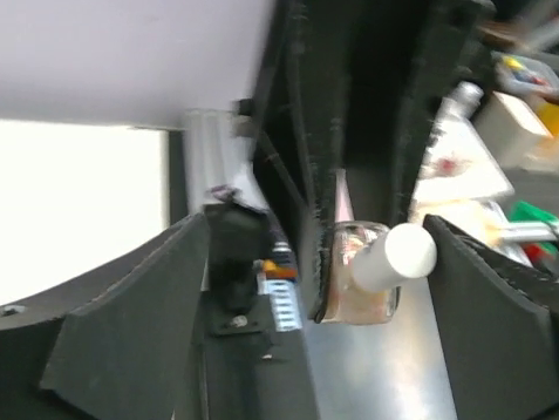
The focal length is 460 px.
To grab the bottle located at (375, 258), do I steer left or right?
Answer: Looks like right.
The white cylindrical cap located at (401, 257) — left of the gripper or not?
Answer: No
